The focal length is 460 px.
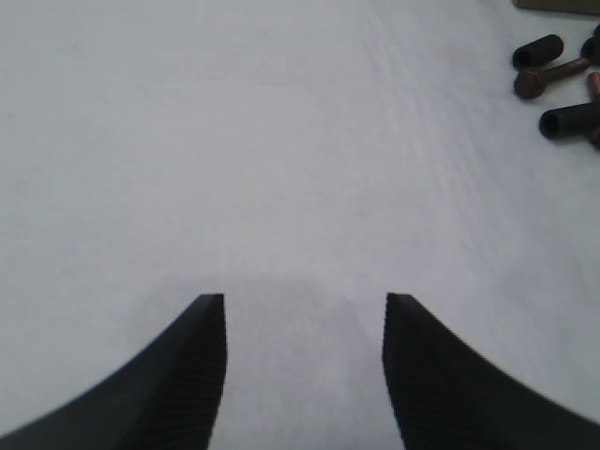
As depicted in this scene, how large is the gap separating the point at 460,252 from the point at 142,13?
250 mm

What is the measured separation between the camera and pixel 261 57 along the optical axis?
0.298 meters

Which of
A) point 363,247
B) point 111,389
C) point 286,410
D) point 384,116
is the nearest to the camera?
point 111,389

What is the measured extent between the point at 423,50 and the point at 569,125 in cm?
10.7

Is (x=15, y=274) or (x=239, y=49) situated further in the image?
(x=239, y=49)

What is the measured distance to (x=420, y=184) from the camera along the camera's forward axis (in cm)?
25.3

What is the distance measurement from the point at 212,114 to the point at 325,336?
5.50 inches

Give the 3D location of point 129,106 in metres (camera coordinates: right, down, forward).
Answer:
(-0.095, -0.055, 0.258)

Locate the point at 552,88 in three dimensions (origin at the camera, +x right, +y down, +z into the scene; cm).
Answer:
(17.2, -8.0, 32.0)

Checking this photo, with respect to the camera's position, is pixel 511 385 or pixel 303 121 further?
pixel 303 121

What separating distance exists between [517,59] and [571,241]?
0.140 metres

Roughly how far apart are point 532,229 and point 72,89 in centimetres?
26.0

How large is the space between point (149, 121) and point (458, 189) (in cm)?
17.3

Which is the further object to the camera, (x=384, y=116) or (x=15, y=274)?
(x=384, y=116)

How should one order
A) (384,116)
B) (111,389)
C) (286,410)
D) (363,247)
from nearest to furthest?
(111,389)
(286,410)
(363,247)
(384,116)

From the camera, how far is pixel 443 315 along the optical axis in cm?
20.8

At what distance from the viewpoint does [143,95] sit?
26.4cm

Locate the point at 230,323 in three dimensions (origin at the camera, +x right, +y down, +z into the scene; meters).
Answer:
(-0.029, 0.049, 0.192)

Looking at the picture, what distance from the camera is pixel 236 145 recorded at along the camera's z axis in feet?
0.823

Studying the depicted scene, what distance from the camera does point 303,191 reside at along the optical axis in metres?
0.239

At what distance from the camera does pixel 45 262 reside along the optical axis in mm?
197

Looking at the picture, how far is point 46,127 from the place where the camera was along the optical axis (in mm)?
240

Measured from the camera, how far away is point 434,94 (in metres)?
0.299
